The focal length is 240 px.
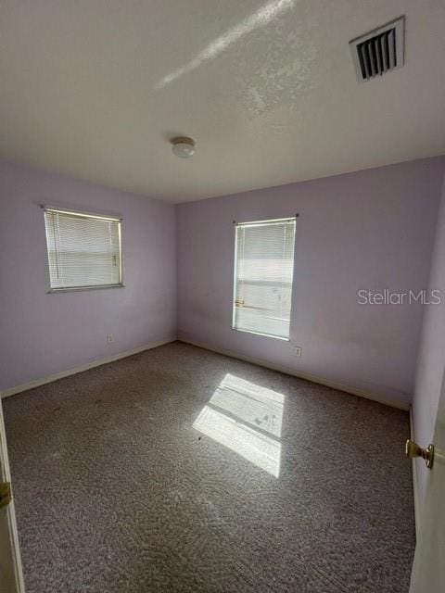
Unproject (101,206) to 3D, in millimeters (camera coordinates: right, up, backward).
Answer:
(-1561, 1167, -3064)

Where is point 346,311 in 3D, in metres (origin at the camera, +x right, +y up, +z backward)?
(1.38, -0.17, -2.64)

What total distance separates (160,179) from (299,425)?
117 inches

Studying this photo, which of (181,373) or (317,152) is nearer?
(317,152)

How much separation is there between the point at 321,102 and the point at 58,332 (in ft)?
10.9

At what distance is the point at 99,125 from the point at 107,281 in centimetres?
200

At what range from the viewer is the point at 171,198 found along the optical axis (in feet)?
12.0

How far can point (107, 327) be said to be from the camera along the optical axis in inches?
131

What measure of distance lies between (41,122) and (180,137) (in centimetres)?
97

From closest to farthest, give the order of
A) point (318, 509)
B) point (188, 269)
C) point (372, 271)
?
1. point (318, 509)
2. point (372, 271)
3. point (188, 269)

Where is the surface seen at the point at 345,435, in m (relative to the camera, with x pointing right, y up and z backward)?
(1.04, -1.18, -2.01)

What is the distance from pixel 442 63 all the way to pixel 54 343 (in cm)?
384

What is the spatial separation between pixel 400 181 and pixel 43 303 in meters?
3.92

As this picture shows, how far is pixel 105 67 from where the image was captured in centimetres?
119

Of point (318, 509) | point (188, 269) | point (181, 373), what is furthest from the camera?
point (188, 269)

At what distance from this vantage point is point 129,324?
3.61 m

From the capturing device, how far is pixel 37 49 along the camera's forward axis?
43.2 inches

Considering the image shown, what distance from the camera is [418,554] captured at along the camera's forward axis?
0.74 meters

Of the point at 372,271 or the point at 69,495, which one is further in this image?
the point at 372,271

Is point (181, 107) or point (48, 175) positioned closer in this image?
point (181, 107)

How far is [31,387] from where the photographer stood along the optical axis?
2.63 metres

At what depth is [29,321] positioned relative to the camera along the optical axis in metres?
2.60

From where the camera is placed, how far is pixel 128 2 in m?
0.89
